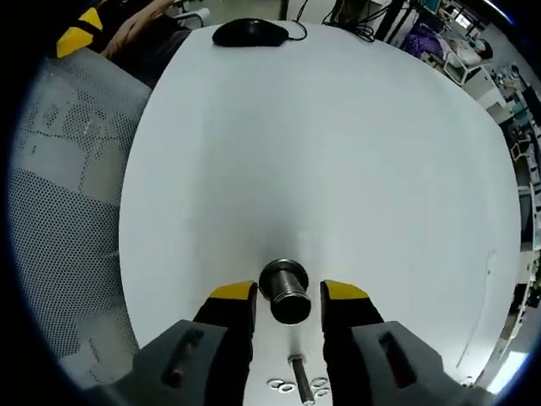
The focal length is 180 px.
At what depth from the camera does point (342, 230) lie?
5.77 inches

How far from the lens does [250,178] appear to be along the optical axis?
0.153 metres

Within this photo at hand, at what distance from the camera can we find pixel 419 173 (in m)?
0.158

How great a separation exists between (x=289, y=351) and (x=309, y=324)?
35mm

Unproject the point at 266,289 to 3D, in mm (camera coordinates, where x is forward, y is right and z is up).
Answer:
(120, -4, -62)

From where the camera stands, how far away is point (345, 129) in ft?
0.536

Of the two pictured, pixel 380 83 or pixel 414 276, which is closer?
pixel 414 276

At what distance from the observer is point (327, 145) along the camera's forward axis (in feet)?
0.523

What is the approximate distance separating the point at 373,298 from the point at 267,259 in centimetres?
11.1

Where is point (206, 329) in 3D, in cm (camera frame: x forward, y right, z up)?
(5.2, -2.4, -4.7)

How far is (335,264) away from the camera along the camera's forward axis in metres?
0.142

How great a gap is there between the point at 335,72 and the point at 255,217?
0.205m

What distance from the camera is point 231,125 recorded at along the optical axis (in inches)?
6.38

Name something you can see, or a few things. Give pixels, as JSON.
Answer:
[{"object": "slim metal bolt", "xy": [299, 386]}]

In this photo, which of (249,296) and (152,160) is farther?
(152,160)

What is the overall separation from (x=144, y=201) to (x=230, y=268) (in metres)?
0.108

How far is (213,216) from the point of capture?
147mm
